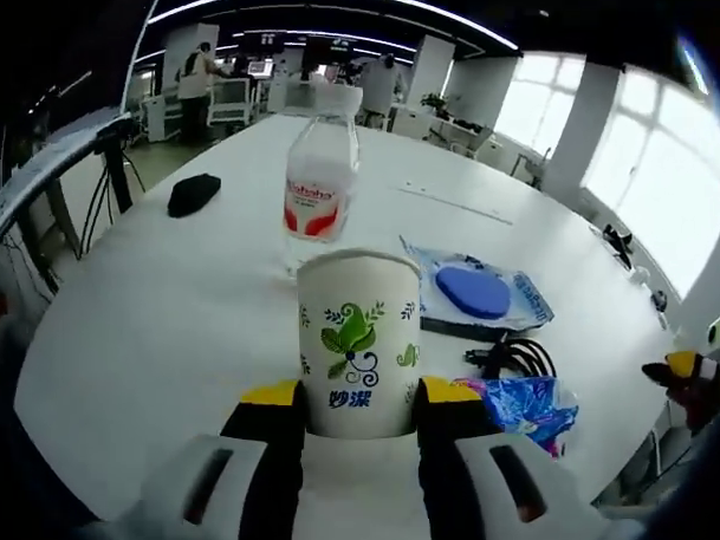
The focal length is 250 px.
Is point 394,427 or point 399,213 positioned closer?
point 394,427

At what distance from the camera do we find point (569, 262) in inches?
18.03

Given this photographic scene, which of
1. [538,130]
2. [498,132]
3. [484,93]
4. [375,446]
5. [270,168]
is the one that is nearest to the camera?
[375,446]

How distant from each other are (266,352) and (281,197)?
0.247 m

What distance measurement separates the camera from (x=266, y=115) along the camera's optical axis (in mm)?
3248

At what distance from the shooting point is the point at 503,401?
0.516 ft

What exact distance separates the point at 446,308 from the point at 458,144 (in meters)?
3.221

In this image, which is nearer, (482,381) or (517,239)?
(482,381)

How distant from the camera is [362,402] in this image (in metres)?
0.087

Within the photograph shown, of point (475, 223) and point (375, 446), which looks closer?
point (375, 446)

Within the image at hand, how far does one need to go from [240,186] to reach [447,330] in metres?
0.365

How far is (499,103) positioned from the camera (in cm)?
328.6

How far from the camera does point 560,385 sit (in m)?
0.199

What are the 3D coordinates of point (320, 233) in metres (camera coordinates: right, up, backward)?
(-0.030, 0.028, -0.187)

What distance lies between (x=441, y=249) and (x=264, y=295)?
244 mm

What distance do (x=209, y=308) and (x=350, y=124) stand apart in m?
0.190

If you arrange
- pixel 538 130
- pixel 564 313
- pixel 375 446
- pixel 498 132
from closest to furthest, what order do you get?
1. pixel 375 446
2. pixel 564 313
3. pixel 538 130
4. pixel 498 132

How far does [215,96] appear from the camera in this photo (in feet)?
6.016

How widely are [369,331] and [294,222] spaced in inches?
4.76

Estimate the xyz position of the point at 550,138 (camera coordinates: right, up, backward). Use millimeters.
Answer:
(2615, 1811, -2314)

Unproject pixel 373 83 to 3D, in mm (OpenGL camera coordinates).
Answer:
(136, 1991, -2112)

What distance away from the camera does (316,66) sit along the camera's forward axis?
188.3 centimetres

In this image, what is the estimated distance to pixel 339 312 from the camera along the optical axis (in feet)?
0.315
